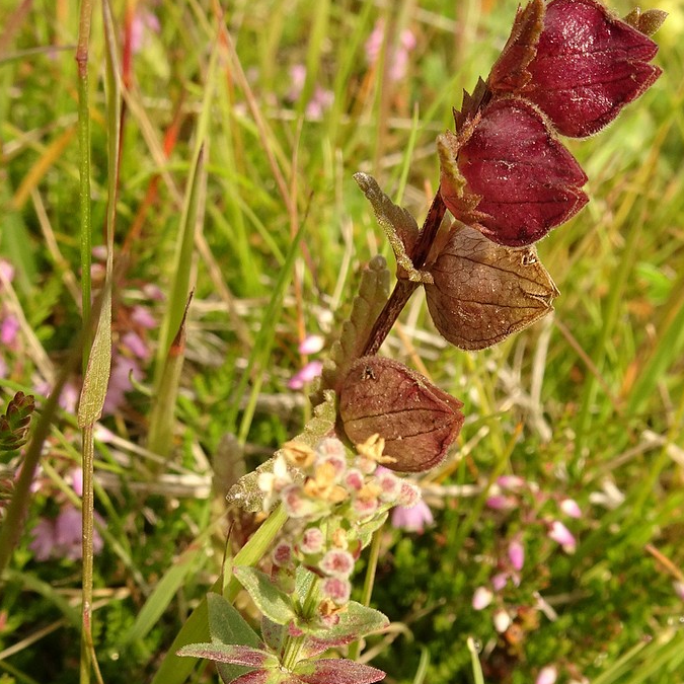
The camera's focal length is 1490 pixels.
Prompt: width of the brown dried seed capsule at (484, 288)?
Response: Approximately 1.3 cm.

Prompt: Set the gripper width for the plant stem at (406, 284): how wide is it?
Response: Approximately 0.2 cm.

